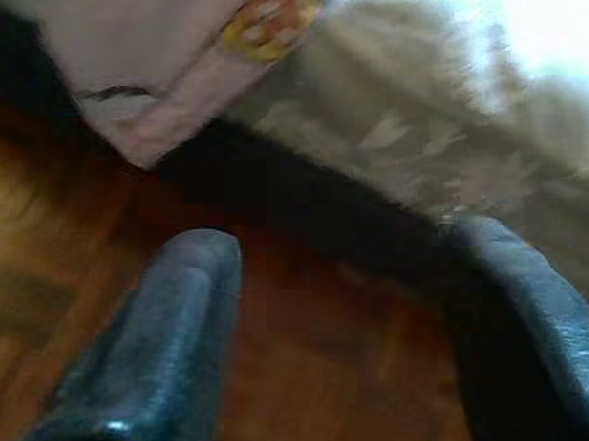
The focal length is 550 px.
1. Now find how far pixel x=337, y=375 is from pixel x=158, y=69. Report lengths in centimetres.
It comes to 56.0cm.
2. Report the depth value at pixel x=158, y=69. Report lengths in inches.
Depth: 17.7in.
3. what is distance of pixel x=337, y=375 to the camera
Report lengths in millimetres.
830mm or so.
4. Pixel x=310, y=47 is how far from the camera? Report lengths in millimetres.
Maybe 415mm.
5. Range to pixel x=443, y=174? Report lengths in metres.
Pixel x=443, y=174 sits about 0.509m away.
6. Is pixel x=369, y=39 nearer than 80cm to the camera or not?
yes
